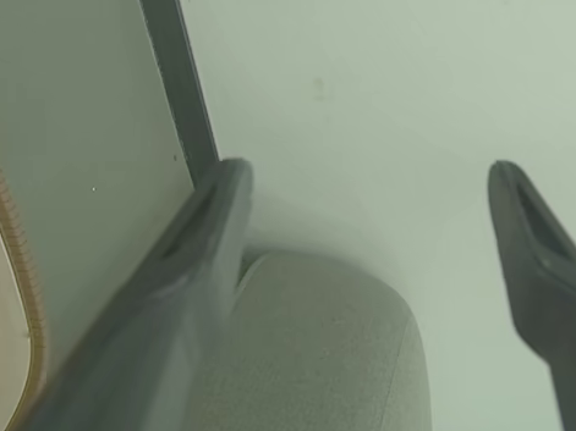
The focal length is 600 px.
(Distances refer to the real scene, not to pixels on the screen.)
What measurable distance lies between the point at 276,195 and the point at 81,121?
28.2 cm

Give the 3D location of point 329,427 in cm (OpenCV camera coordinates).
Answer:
(4.6, 22.5, 65.2)

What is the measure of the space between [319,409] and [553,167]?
1.264 ft

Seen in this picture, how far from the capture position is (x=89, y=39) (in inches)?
26.89

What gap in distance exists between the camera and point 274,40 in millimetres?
712

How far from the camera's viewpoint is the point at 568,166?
667 mm

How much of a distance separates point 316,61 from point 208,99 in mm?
168

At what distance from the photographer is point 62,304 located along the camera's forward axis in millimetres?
691

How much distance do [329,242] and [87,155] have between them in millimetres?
348

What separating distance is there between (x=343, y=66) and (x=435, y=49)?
115mm

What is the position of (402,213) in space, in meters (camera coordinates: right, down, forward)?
(0.156, -0.003, 0.791)

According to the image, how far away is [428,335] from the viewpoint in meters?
0.90

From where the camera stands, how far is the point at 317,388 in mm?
686

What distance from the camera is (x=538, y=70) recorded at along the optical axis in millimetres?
615

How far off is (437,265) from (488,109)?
0.25 meters

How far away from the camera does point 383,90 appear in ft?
2.29

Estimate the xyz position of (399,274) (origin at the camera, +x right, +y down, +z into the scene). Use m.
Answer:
(0.162, 0.084, 0.854)

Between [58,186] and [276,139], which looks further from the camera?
[276,139]

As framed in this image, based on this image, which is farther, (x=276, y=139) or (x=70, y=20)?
(x=276, y=139)

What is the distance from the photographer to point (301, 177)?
81.7 centimetres
